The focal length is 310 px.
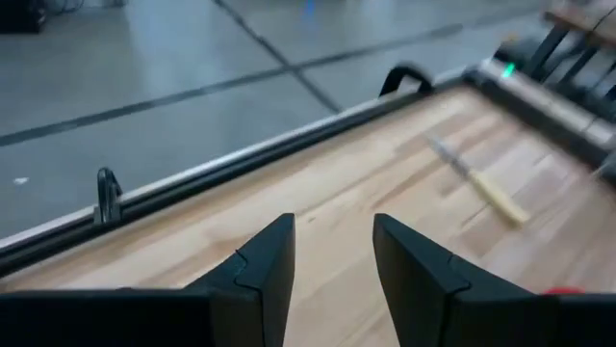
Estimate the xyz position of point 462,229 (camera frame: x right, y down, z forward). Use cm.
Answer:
(21.6, 7.6, 43.9)

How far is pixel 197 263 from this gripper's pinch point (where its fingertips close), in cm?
28.5

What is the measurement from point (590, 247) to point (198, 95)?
1.934m

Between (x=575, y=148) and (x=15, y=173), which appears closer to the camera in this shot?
(x=575, y=148)

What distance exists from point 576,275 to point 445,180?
20.9 centimetres

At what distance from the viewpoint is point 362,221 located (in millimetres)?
423

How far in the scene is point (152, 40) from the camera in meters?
2.252

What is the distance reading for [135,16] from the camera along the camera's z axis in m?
2.423

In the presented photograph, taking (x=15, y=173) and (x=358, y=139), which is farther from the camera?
(x=15, y=173)

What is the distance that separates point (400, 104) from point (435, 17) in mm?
3577

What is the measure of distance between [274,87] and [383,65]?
101.4 cm

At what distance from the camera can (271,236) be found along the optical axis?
0.086 metres

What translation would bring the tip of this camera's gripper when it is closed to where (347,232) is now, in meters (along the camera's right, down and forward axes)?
(0.039, 0.054, 0.297)

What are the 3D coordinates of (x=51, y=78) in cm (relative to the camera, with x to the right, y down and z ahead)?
(-150.6, -56.9, 179.6)

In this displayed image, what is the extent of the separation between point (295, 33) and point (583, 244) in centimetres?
267.9

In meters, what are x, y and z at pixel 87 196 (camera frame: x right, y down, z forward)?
(-0.959, 0.085, 1.329)

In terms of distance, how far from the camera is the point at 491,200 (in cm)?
48.4

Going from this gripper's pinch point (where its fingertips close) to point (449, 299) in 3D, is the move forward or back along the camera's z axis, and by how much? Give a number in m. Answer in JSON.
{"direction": "back", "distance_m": 0.050}

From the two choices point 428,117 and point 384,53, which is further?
point 384,53

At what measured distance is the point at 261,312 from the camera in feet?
0.200

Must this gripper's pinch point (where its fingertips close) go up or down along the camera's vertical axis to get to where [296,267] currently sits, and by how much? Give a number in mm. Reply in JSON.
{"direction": "down", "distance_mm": 87}

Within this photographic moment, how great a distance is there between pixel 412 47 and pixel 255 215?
2975 millimetres

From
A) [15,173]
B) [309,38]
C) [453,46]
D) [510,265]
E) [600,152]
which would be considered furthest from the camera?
[453,46]

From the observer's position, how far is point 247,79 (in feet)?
6.975

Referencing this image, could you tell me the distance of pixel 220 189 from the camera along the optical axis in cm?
41.9

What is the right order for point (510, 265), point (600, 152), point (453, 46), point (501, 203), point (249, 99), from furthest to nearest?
point (453, 46), point (249, 99), point (600, 152), point (501, 203), point (510, 265)

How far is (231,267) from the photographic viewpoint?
6.8 centimetres
